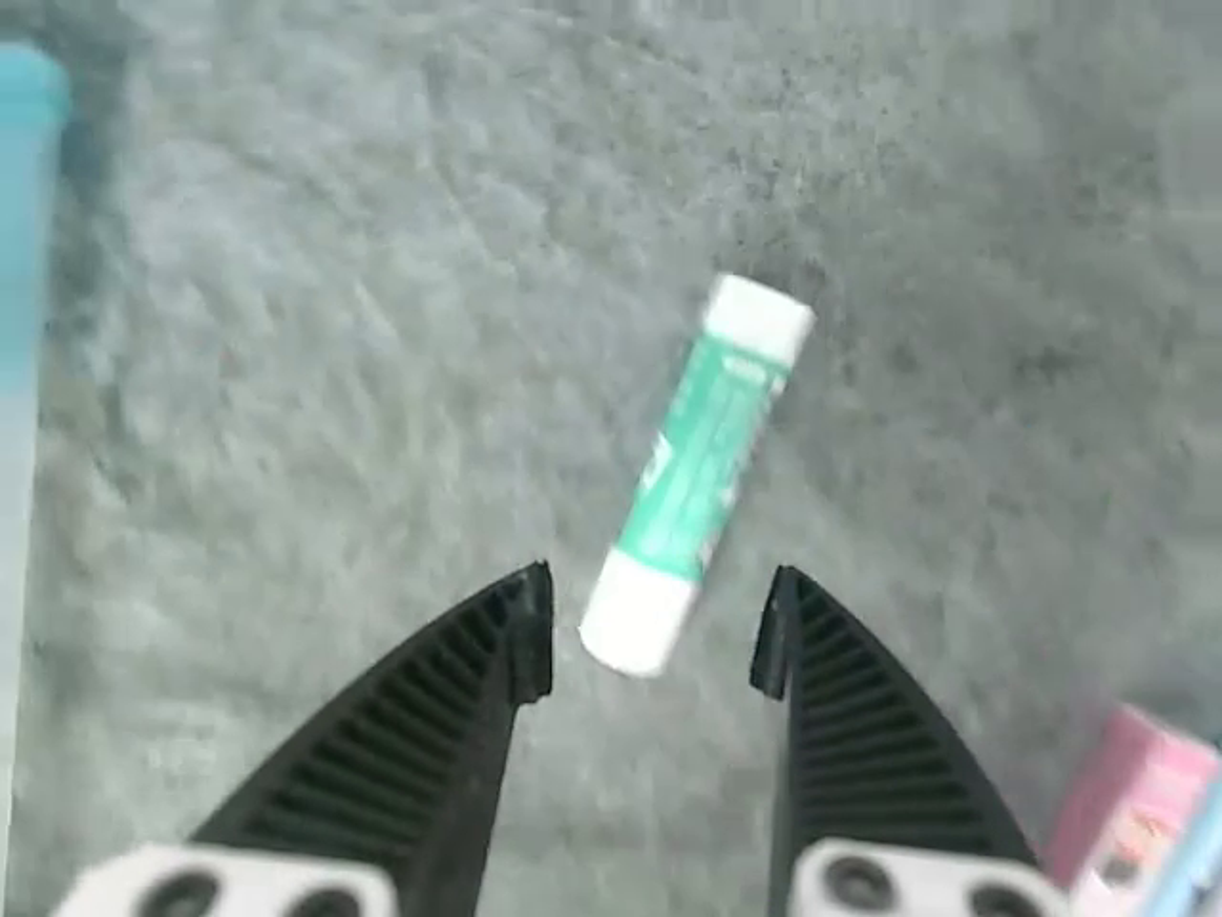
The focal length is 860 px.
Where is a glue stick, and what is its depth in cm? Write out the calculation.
Pixel: (697, 469)
Endpoints: (608, 665), (769, 289)
Apparent size = √((769 - 608)² + (665 - 289)²) = 409 px
Physical size ≈ 9.2 cm
Distance = focal length × physical size / apparent size = 860 × 9.2 / 409 = 19.3 cm
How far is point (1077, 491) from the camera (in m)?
0.195
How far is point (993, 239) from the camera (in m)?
0.187
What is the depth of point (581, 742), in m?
0.202
